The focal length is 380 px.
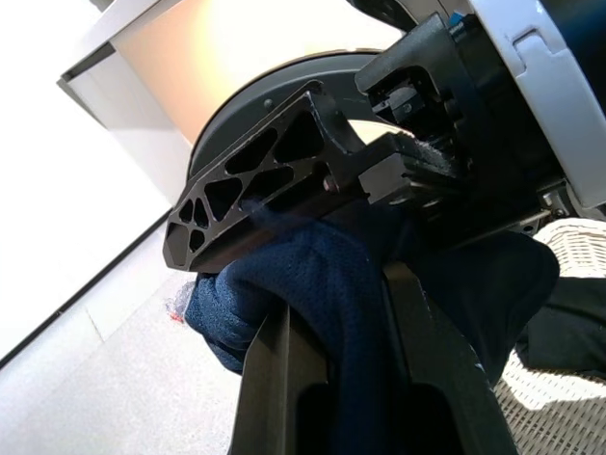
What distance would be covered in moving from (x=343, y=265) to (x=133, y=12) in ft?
2.376

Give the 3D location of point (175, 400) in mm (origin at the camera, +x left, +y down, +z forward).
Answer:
(320, 435, 938)

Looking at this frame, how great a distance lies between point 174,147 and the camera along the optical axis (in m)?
1.107

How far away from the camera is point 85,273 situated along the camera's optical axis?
1591 mm

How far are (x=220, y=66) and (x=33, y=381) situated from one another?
4.285ft

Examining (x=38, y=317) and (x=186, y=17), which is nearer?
(x=186, y=17)

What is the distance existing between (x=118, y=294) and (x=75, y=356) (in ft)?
0.867

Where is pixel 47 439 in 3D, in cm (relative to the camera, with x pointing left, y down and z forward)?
(71.6, 59.4, 104.0)

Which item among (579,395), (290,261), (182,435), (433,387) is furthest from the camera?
(182,435)

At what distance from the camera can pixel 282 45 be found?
50.3 centimetres

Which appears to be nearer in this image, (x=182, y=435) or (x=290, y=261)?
(x=290, y=261)

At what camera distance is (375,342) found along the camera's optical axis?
0.079 m

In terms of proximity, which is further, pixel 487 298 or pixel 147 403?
pixel 147 403

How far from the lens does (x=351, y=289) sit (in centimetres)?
8.4

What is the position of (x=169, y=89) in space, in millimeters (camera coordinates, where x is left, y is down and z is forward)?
(291, -300, 817)

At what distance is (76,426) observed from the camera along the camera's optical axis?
1025 millimetres

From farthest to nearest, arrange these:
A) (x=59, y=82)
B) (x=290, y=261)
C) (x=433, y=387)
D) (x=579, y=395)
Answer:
(x=59, y=82) > (x=579, y=395) > (x=290, y=261) > (x=433, y=387)

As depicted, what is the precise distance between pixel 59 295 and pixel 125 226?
1.264 feet

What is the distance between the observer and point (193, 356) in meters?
1.025

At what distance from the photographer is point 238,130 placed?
37.4 centimetres

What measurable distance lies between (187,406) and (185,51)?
788mm

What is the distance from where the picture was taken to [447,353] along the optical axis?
73 millimetres

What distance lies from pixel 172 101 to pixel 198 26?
30.5 cm
